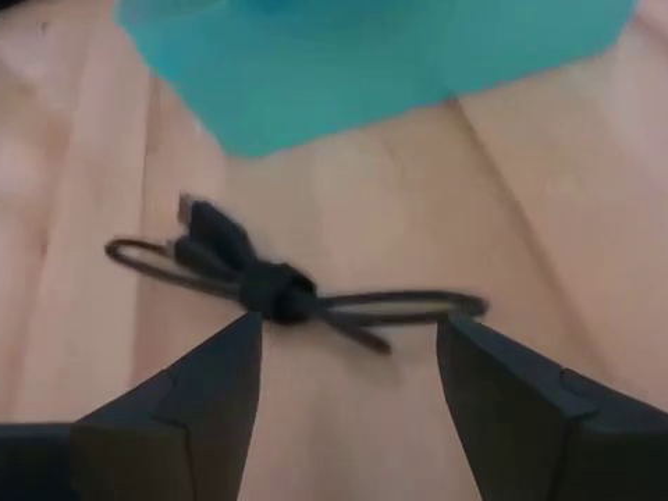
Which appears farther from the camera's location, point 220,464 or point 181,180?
point 181,180

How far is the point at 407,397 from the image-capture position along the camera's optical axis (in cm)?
12.7

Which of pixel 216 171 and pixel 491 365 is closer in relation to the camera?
pixel 491 365

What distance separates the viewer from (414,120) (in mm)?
183

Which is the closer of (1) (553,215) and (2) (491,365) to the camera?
(2) (491,365)

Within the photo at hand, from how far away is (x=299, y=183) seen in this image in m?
0.179

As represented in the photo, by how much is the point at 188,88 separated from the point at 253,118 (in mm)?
28

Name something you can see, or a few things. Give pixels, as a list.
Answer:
- black USB cable (273, 294)

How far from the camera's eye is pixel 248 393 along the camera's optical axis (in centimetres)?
8.6

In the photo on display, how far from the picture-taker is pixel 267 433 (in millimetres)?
129

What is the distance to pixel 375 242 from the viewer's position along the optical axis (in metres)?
0.156

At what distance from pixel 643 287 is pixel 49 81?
0.323m

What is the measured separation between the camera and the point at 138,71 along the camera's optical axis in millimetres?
253

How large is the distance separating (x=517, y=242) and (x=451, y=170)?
0.121 ft

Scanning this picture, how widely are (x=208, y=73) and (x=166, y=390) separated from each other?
0.119m

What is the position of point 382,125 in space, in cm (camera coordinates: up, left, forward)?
(5.1, -1.9, 18.5)

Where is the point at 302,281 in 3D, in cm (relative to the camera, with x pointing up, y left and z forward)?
(-1.0, 1.0, 14.4)

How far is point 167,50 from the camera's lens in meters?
0.140
